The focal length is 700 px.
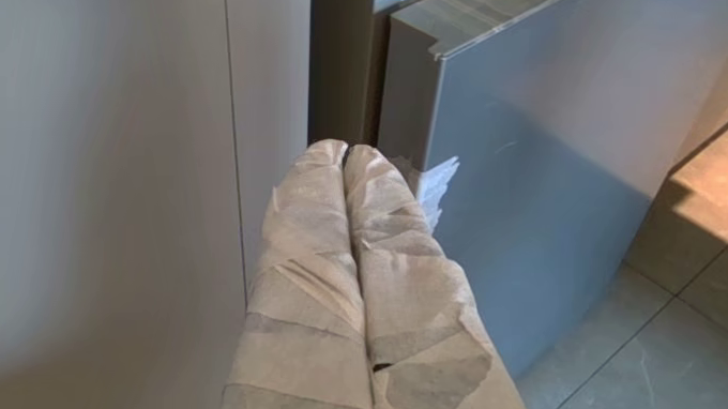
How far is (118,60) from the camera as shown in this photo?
339mm

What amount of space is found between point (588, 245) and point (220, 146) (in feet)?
2.127

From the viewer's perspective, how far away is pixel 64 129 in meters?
0.335

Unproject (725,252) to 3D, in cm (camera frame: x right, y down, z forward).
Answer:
(68.1, 9.1, 140.6)

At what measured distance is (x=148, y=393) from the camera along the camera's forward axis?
52.7 centimetres

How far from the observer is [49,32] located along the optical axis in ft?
0.989

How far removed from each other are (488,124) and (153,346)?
29.4 centimetres

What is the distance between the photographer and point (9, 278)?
0.358 metres

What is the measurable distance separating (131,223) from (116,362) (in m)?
0.124

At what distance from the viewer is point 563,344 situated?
4.026ft

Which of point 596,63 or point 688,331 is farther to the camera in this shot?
point 688,331

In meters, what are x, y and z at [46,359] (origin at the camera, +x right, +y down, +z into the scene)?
(-0.200, 0.098, 0.416)

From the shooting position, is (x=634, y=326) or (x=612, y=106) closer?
(x=612, y=106)

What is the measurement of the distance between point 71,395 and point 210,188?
0.565 ft

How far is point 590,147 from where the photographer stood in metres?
0.716

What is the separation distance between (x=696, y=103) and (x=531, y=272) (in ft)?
1.054

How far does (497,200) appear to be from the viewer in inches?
24.39

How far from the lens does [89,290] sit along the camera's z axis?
0.413 metres

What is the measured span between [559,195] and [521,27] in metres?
0.298

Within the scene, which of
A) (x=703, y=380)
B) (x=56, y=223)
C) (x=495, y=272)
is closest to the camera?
(x=56, y=223)

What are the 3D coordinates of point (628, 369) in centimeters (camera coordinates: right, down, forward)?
(43.5, 27.6, 120.9)

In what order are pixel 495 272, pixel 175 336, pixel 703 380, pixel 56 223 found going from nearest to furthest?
pixel 56 223, pixel 175 336, pixel 495 272, pixel 703 380

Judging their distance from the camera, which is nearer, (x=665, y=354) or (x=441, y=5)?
(x=441, y=5)
